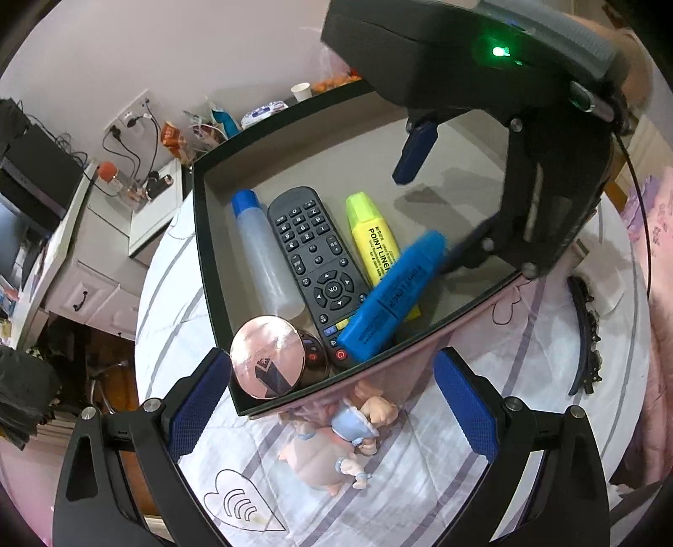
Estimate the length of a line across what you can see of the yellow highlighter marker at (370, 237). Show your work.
Real size ~ 2.6 cm
Endpoints: (355, 243), (389, 230)
Size in the image = sqrt((389 - 355)**2 + (243 - 230)**2) = 36 px
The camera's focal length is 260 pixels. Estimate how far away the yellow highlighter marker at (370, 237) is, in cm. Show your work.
Distance from the camera = focal length * real size / size in the image = 260 * 2.6 / 36 = 18.8 cm
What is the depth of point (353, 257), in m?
0.192
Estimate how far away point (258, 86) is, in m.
0.794
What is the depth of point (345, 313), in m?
0.163
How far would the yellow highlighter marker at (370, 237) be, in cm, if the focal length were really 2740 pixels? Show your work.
Distance from the camera = focal length * real size / size in the image = 2740 * 2.6 / 36 = 197.9 cm
